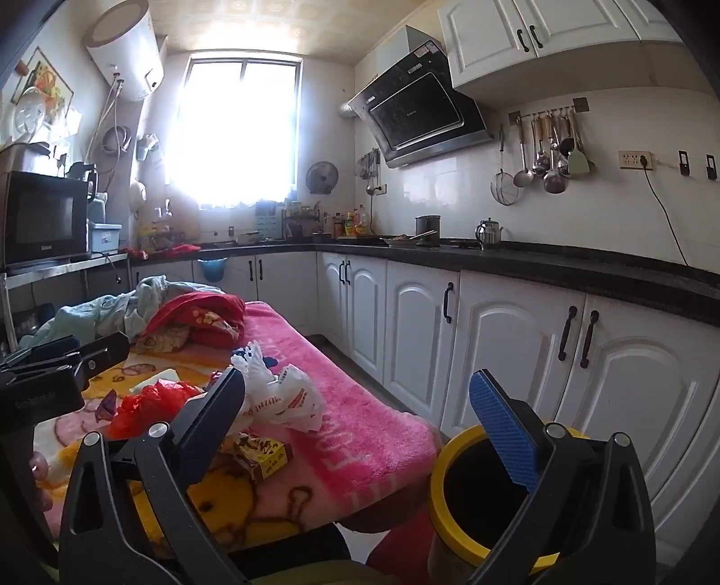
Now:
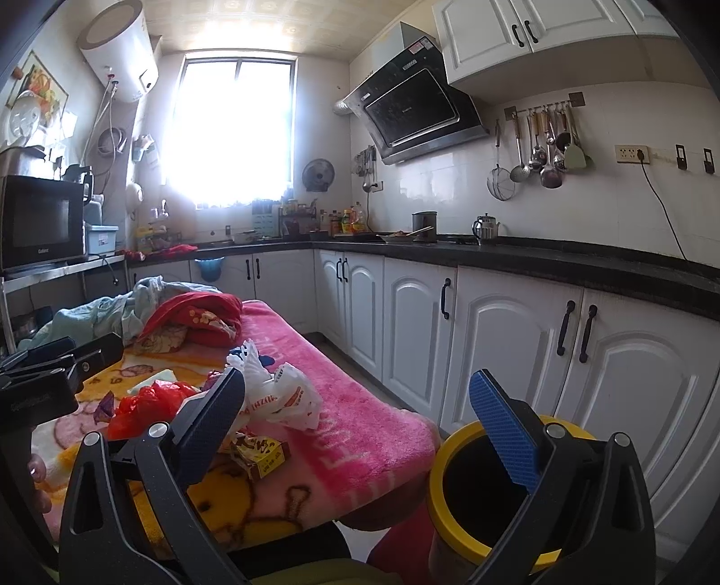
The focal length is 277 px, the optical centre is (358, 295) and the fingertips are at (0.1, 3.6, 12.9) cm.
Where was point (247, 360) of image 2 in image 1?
[252, 361]
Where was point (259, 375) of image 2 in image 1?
[263, 377]
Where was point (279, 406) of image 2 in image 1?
[282, 408]
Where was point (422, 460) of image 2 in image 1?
[424, 463]
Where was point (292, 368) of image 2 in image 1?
[296, 370]
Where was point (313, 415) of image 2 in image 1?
[316, 417]
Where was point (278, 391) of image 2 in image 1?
[282, 392]
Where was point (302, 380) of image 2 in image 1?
[305, 382]
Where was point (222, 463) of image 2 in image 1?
[225, 464]
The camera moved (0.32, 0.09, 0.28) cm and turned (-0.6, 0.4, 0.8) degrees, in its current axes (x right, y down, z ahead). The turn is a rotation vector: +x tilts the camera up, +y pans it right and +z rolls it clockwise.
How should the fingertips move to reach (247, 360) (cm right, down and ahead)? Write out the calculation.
Same point in image 1: (252, 361)
Lens distortion: small
Without the rotation = (252, 361) rotated by (0.6, -0.4, -0.8) degrees = (251, 360)
Disparity in x = 251 - 247 = 4 px, too small to triangulate
Depth by eye ≈ 27.8 cm
Right of the camera ≈ -12.0 cm
Down from the camera ≈ 7.0 cm
Offset = (right, down, depth) - fingertips = (-12.0, 7.0, 27.8) - (0.1, 3.6, 12.9) = (-12.1, 3.4, 14.9) cm
Between the fingers? no
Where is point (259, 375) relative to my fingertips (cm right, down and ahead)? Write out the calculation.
Same point in image 1: (263, 377)
Lens distortion: small
Without the rotation = (263, 377) rotated by (0.6, -0.4, -0.8) degrees = (262, 375)
Disparity in x = 262 - 259 = 3 px, too small to triangulate
Depth by eye ≈ 28.1 cm
Right of the camera ≈ -10.8 cm
Down from the camera ≈ 8.8 cm
Offset = (right, down, depth) - fingertips = (-10.8, 8.8, 28.1) - (0.1, 3.6, 12.9) = (-10.9, 5.2, 15.2) cm
Between the fingers? no
